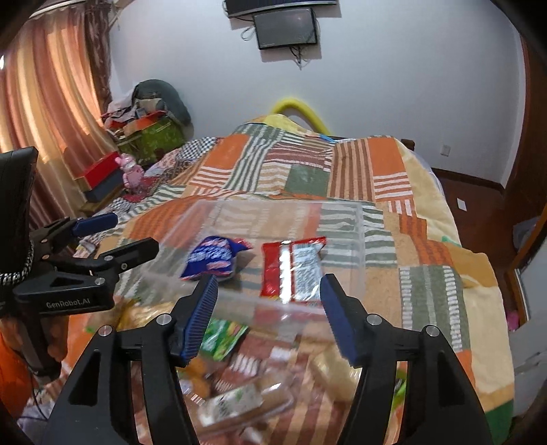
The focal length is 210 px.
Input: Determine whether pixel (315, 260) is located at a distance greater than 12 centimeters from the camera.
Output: yes
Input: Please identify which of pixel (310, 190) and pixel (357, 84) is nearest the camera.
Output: pixel (310, 190)
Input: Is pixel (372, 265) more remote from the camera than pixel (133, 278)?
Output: no
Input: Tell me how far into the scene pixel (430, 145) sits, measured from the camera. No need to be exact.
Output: around 119 centimeters
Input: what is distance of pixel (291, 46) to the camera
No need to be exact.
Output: around 99 centimeters
